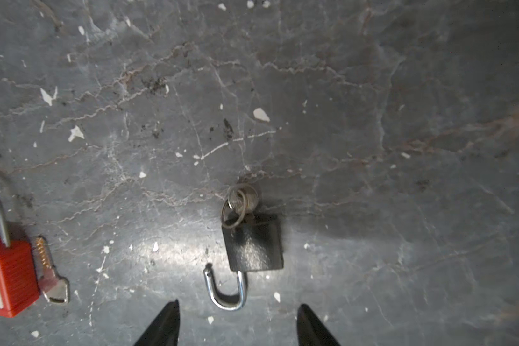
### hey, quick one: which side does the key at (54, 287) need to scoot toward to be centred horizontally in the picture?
right

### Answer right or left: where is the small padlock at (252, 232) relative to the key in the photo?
right

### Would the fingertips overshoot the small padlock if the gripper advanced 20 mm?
Nope

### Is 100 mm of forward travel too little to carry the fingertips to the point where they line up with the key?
Nope

